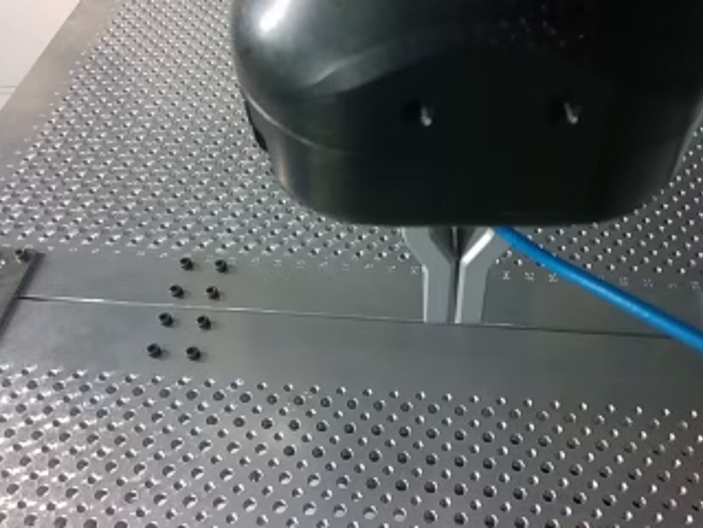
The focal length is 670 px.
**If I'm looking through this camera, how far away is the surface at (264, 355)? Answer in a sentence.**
It's 52.5 centimeters away.

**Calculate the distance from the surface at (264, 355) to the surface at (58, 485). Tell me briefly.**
16.3 centimeters

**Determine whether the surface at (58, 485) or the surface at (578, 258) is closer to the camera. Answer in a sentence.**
That would be the surface at (58, 485).

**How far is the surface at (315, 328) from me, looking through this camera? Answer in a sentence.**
I'd estimate 53.9 centimeters.

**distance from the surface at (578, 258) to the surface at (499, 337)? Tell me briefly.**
Close to 11.6 centimeters.

